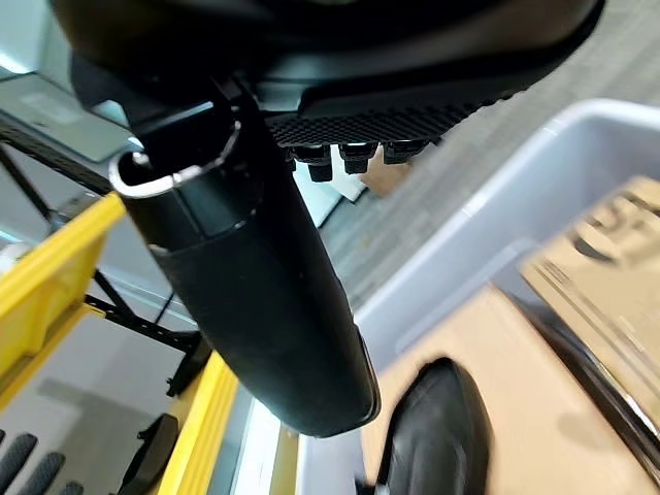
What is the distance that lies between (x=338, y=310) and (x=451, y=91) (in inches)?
1.89

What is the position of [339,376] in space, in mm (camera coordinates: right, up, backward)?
(3, -29, -77)

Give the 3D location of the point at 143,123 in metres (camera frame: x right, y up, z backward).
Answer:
(-0.029, 0.021, -0.049)

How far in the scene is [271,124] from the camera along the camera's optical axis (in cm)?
6.2

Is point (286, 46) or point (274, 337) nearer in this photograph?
point (286, 46)

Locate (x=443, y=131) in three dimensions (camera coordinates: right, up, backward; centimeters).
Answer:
(2.5, 2.8, -6.9)

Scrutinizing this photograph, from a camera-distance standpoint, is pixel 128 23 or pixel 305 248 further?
pixel 305 248

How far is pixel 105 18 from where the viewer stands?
3.9 centimetres

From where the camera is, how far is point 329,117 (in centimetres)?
5.9

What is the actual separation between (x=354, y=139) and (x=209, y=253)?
42 mm

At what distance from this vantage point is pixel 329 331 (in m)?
0.070

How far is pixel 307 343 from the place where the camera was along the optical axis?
0.068 meters

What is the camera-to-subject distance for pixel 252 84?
0.162 feet

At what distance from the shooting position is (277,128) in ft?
0.215

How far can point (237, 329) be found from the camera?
2.45 inches

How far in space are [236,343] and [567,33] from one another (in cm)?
7.5

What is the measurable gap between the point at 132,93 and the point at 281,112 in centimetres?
2.3

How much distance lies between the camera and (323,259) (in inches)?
2.69

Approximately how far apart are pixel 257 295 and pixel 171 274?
16 mm
